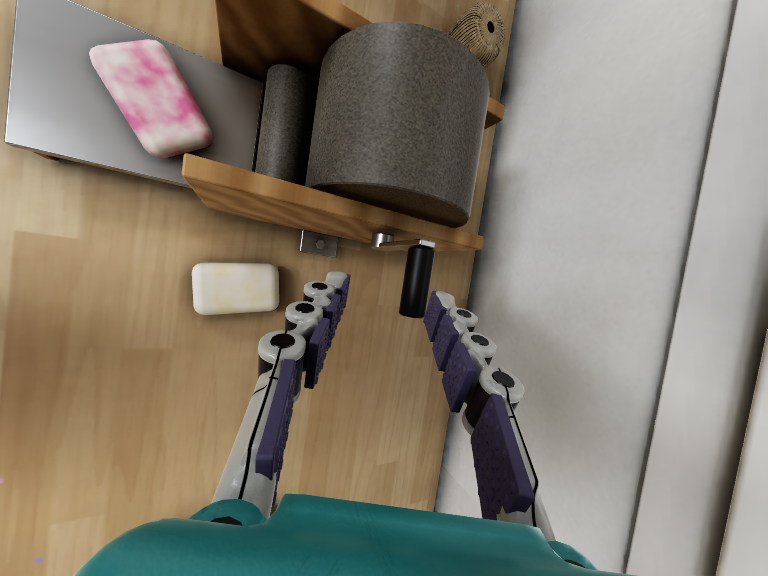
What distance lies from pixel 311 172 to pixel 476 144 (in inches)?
5.81

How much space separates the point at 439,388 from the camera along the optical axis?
49.9 centimetres

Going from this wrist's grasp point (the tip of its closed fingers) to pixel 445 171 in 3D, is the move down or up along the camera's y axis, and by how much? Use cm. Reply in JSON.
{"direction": "up", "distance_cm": 10.6}

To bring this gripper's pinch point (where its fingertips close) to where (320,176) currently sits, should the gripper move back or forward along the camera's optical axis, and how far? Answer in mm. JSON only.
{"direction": "forward", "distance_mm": 74}

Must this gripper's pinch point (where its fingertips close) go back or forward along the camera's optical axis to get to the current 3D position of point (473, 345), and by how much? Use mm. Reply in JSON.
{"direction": "back", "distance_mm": 37}

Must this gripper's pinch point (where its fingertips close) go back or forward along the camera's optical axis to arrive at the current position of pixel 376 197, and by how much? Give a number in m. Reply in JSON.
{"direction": "forward", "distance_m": 0.085}

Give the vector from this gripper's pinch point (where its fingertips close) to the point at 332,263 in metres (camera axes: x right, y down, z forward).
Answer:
(-0.076, -0.049, 0.233)

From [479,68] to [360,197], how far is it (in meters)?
0.142

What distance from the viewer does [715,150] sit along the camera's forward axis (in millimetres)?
250

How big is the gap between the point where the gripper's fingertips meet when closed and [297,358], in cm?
6.9

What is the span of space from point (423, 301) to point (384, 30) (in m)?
0.204

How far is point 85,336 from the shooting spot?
274 millimetres

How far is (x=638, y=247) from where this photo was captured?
0.991ft

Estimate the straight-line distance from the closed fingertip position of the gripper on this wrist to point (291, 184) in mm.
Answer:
133

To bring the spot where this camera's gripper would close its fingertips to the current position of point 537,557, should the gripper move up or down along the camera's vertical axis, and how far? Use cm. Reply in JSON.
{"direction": "down", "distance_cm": 2.6}

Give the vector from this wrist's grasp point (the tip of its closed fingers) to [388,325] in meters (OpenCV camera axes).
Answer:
(0.005, 0.047, 0.286)

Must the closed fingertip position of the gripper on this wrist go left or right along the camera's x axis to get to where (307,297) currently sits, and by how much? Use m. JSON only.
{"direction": "left", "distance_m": 0.039}

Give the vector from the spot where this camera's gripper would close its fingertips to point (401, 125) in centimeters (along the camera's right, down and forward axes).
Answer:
(1.1, -13.4, 5.0)

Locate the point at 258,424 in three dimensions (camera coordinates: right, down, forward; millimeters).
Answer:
(-29, 32, 62)

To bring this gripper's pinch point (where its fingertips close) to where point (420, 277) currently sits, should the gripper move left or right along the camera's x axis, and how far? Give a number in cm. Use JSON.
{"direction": "right", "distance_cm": 2.6}
